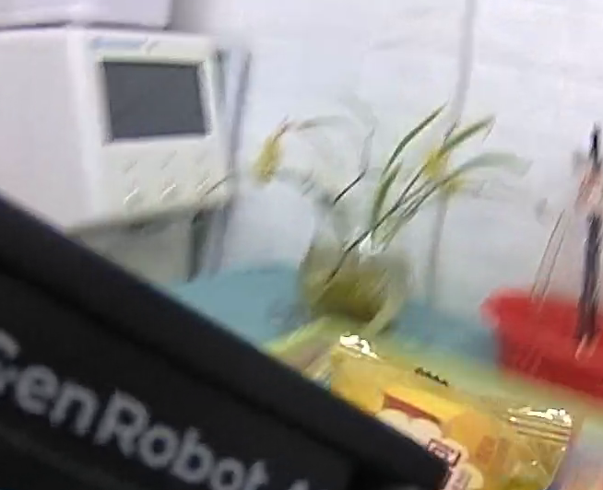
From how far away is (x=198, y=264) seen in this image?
3.122ft

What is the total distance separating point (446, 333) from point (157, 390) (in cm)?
65.4

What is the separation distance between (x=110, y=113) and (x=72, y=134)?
4.8 cm

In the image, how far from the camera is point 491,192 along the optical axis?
2.336ft

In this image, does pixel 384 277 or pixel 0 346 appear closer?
pixel 0 346

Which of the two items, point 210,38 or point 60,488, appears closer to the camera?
point 60,488

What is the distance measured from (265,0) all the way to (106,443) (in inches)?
34.23

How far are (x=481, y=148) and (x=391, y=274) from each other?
0.580 ft

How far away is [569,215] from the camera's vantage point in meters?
0.578

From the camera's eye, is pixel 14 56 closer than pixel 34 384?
No

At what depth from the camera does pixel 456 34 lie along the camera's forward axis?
71.6cm

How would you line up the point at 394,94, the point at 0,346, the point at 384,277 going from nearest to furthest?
the point at 0,346, the point at 384,277, the point at 394,94

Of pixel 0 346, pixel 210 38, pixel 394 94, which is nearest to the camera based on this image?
pixel 0 346

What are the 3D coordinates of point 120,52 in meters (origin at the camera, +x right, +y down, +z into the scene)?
(-0.204, -0.227, 0.752)

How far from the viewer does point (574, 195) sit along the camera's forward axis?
1.885 ft

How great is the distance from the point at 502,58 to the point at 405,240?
23.4cm

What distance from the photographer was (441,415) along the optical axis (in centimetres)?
14.6

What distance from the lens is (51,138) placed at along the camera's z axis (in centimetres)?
74.4

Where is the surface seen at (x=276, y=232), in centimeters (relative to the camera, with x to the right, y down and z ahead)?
(-3.2, -1.6, 87.6)

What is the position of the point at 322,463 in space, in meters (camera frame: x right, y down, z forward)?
(0.002, 0.021, 0.063)

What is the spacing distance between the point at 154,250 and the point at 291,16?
344 millimetres

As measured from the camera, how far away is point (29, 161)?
77.4 centimetres

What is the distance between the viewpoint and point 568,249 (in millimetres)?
585
